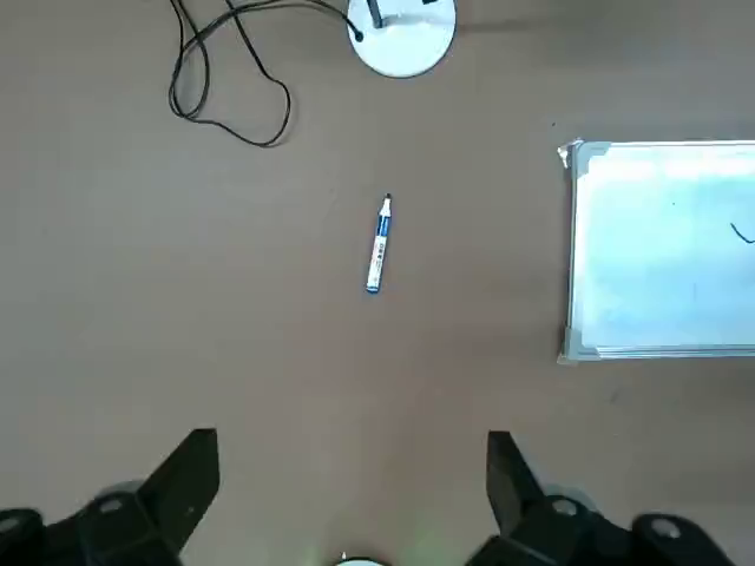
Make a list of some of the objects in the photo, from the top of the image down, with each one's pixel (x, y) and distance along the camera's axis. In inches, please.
white round lamp base: [414, 35]; 22.9 in
black cable: [191, 37]; 23.6 in
small whiteboard: [663, 258]; 24.4 in
blue and white marker: [374, 274]; 24.7 in

